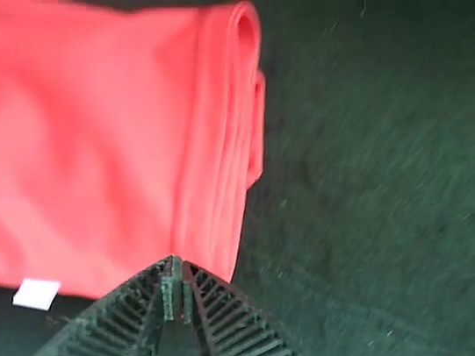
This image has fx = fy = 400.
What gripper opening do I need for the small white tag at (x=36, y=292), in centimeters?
2.1 cm
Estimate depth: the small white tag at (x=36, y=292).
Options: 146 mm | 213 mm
213 mm
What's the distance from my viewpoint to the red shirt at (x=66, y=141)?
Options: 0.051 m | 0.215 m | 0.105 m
0.215 m
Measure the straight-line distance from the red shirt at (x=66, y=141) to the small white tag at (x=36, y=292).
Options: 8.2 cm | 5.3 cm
8.2 cm
